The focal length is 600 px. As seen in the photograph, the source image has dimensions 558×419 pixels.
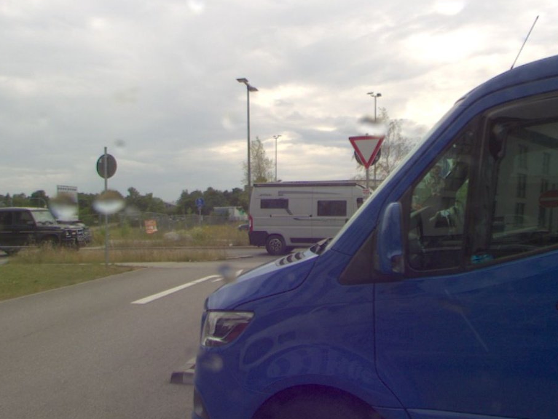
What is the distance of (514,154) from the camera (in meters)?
2.59

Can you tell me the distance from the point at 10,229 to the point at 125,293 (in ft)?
53.3

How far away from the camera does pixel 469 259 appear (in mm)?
2588

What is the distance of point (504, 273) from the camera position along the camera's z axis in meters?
2.52

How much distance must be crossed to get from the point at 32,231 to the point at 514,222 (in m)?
24.5

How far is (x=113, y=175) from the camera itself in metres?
15.1

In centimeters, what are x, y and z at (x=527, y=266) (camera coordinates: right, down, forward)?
(102, 23, 250)

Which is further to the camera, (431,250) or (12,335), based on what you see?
(12,335)

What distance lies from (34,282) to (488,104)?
11429mm

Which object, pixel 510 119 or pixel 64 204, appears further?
pixel 64 204

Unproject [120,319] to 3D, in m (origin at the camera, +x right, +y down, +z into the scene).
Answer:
(-2.20, 1.46, 8.33)

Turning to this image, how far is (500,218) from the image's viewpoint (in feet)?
8.49

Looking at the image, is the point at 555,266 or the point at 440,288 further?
the point at 440,288

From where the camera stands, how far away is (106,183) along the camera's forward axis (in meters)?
15.0

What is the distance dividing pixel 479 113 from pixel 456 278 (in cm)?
70

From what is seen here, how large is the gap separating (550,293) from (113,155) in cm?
1378

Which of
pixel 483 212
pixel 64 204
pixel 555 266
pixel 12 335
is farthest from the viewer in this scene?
pixel 64 204

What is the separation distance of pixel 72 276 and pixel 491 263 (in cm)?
1226

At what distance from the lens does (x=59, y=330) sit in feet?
24.9

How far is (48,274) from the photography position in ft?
44.1

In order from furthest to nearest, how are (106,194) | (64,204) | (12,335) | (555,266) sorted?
(64,204), (106,194), (12,335), (555,266)

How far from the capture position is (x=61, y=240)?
21.3 m

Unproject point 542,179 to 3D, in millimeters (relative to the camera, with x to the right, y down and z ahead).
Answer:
(1105, -120, 2548)
